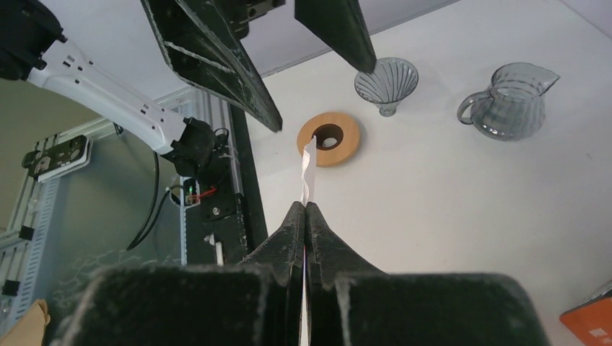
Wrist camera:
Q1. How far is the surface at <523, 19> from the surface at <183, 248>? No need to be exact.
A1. 82 centimeters

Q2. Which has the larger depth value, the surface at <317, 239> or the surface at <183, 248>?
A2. the surface at <183, 248>

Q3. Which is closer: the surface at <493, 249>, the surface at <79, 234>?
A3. the surface at <493, 249>

